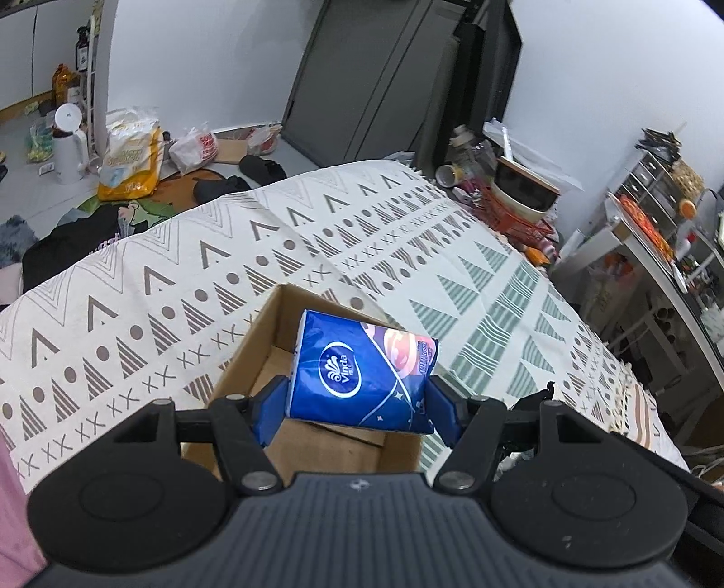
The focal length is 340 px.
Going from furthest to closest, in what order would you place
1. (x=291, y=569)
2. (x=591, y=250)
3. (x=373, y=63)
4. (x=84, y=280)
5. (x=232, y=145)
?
(x=232, y=145)
(x=373, y=63)
(x=591, y=250)
(x=84, y=280)
(x=291, y=569)

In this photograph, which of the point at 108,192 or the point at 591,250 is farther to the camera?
the point at 108,192

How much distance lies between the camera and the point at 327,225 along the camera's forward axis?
50.5cm

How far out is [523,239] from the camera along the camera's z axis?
27.68 inches

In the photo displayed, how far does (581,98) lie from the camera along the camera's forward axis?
2.388 feet

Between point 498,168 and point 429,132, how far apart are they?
0.205m

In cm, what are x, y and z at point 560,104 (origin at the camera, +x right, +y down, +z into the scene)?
(63.5, -61.9, 78.1)

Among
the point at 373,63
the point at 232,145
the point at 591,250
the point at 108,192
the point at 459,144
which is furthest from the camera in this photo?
the point at 232,145

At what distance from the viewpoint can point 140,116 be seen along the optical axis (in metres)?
0.813

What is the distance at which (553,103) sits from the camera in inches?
31.36

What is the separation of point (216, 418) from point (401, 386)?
81mm

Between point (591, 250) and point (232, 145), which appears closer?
point (591, 250)

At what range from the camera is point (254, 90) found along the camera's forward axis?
4.024 feet

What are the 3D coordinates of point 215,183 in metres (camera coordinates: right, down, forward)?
(-0.515, -0.427, 1.086)

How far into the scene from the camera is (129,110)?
2.571ft

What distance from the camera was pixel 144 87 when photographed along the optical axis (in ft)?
2.696

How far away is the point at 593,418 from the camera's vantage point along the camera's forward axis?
17.90 inches

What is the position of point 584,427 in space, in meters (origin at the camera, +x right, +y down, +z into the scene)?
(0.062, 0.034, 0.072)

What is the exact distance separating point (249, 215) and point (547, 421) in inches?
17.95

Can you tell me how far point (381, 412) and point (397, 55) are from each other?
1346mm

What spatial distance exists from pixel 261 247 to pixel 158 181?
2.960 ft

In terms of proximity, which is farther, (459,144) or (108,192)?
(108,192)

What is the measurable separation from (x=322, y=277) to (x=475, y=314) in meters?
0.239
